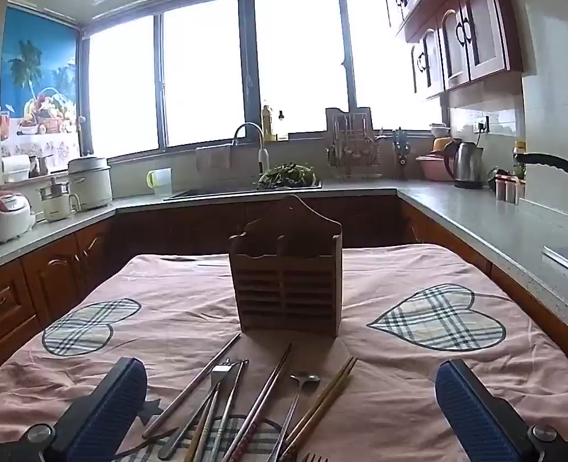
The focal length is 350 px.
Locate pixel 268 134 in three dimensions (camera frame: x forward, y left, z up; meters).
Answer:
(2.072, 0.095, 0.593)

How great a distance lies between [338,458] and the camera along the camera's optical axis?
246 mm

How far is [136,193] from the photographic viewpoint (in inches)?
88.60

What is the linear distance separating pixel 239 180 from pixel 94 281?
1.058m

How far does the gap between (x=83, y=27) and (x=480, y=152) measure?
2.959m

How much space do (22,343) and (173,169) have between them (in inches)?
58.41

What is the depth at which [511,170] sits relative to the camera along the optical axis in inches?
50.76

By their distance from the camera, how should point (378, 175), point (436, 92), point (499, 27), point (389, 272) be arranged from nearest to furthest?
point (389, 272), point (499, 27), point (436, 92), point (378, 175)

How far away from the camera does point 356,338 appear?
0.444 m

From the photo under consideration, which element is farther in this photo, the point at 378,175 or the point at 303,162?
the point at 303,162

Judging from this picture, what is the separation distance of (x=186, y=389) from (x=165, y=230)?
143.3 cm

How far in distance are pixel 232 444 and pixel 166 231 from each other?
1530 millimetres

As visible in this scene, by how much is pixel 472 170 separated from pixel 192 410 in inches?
62.56

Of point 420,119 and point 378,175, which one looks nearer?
point 378,175

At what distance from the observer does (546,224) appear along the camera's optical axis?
74.4 centimetres

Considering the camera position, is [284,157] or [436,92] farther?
[284,157]

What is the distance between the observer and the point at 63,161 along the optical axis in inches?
82.58

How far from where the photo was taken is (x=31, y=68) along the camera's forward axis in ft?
5.436

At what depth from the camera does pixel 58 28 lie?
6.058 ft

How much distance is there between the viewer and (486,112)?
1.538 m

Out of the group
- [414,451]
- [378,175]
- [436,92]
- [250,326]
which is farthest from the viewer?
[378,175]

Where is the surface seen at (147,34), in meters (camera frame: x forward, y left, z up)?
(2.168, 1.034, 1.509)

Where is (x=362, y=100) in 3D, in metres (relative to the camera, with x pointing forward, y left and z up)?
(2.160, -0.520, 0.879)
